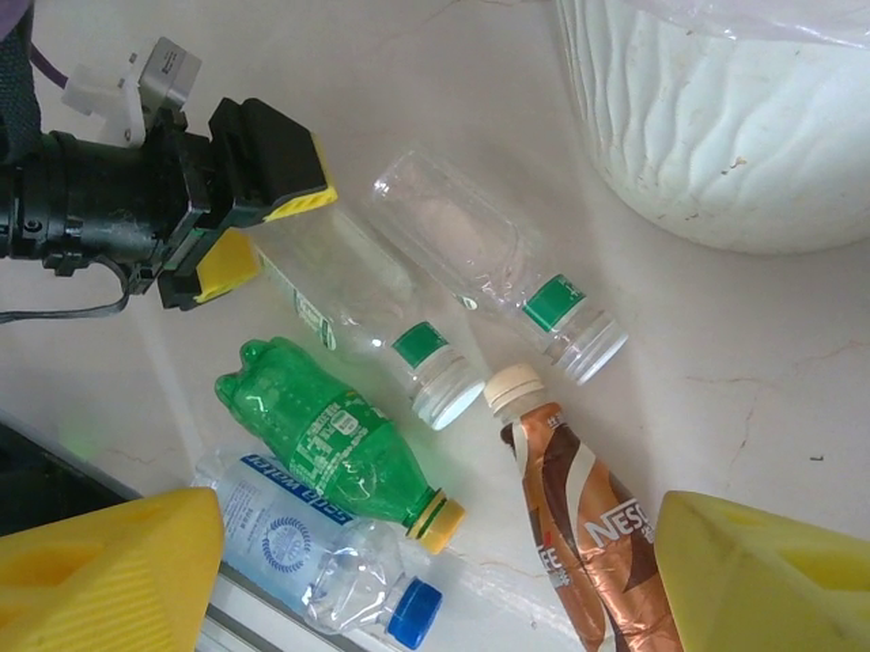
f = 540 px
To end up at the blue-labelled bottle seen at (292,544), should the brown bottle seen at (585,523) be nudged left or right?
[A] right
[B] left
B
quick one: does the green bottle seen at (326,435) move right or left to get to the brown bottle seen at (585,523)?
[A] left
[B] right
B
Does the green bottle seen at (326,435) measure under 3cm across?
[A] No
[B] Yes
A
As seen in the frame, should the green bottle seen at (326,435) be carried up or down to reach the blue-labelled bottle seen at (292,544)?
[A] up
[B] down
B
